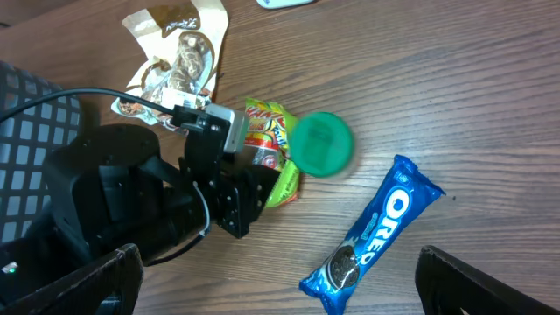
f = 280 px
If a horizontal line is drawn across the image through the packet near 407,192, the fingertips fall below it.
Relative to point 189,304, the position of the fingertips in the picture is higher.
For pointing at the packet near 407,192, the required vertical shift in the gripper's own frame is down.
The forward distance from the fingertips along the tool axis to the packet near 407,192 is 17.7 cm.
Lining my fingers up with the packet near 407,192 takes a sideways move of 13.1 cm right.
